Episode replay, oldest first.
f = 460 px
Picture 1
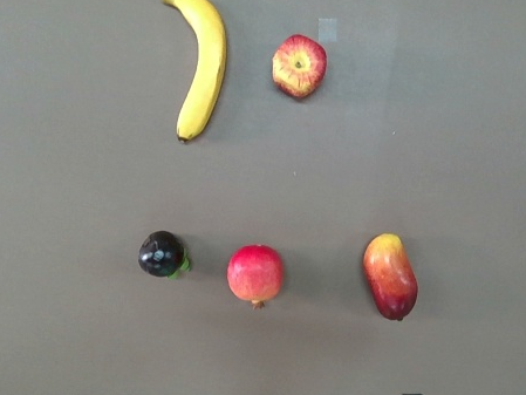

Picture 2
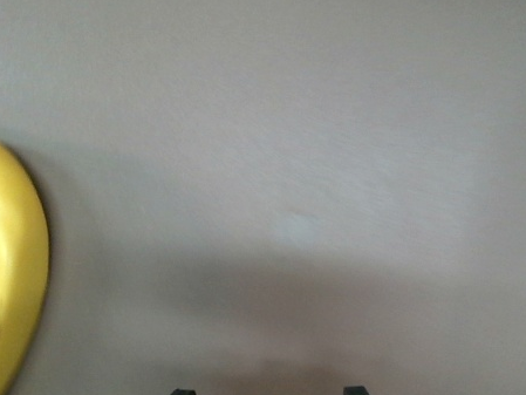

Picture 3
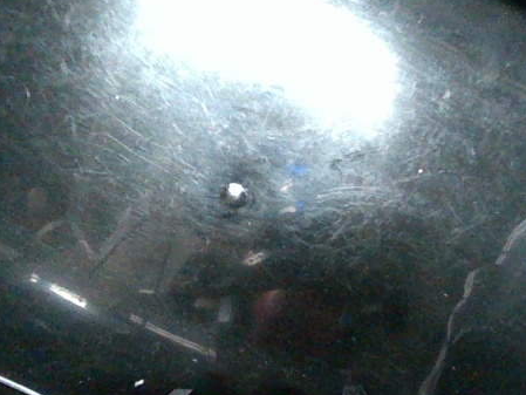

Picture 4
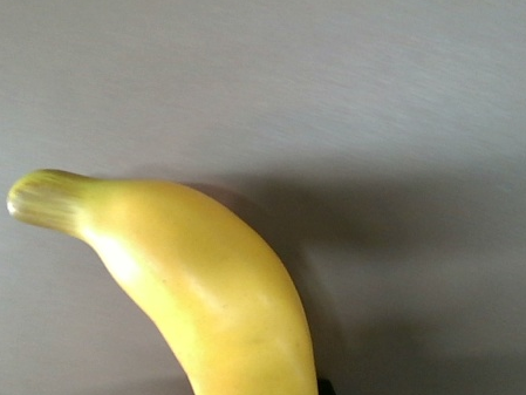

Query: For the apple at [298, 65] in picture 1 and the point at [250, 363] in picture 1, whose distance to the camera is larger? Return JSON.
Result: {"value": "point at [250, 363] in picture 1"}
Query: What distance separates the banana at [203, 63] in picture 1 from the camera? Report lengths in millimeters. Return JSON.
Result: {"value_mm": 591}
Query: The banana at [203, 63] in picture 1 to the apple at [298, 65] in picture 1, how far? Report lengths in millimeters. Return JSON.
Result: {"value_mm": 119}
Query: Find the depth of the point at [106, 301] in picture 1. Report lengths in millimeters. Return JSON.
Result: {"value_mm": 692}
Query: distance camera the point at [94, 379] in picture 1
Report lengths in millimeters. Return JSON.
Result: {"value_mm": 714}
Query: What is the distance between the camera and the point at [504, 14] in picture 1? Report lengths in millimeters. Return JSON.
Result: {"value_mm": 580}
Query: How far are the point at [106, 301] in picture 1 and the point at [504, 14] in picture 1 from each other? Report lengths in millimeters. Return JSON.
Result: {"value_mm": 683}
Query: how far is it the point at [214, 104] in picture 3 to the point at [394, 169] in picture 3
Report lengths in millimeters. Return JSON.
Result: {"value_mm": 67}
